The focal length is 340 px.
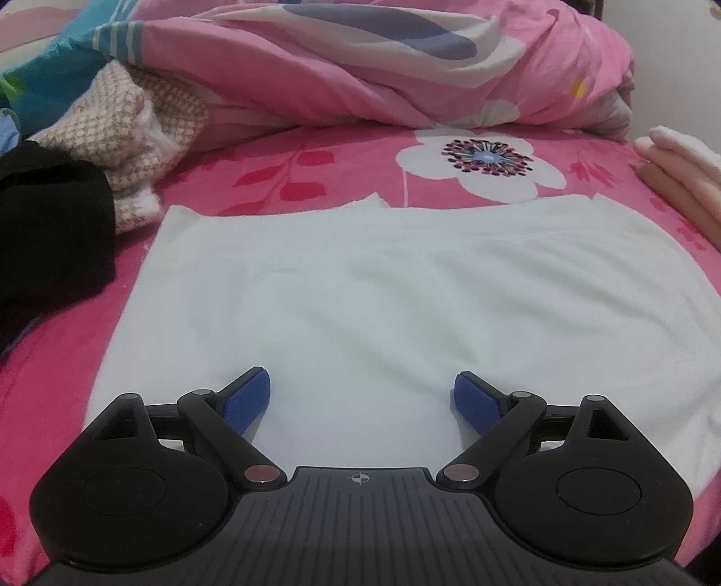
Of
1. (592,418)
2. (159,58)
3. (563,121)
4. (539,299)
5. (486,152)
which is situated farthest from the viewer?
(563,121)

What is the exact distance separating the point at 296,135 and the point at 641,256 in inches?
17.31

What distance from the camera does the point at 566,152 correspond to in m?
0.47

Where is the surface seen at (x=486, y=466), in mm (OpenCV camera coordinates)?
(26, 36, 61)

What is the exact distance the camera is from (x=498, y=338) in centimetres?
17.3

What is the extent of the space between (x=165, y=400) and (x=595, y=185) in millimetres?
554

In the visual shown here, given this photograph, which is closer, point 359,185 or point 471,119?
point 359,185

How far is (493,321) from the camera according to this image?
18.1 cm

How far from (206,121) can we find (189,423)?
1.359 ft

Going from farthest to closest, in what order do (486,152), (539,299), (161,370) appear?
(486,152)
(539,299)
(161,370)

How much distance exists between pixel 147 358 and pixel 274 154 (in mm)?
320

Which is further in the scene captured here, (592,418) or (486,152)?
(486,152)

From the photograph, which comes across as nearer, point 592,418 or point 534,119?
point 592,418

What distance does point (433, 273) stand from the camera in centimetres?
21.0

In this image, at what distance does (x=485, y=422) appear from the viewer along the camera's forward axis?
0.11 meters

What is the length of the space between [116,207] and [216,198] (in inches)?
4.23

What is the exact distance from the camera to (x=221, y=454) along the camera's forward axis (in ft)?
0.21

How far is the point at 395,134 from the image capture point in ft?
1.44

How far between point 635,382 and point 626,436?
123mm

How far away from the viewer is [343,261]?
0.706 feet

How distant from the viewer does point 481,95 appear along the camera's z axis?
1.395 ft

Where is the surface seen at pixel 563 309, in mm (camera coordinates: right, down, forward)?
(127, 7, 186)

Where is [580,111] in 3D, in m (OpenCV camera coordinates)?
(0.436, -0.372, 0.493)
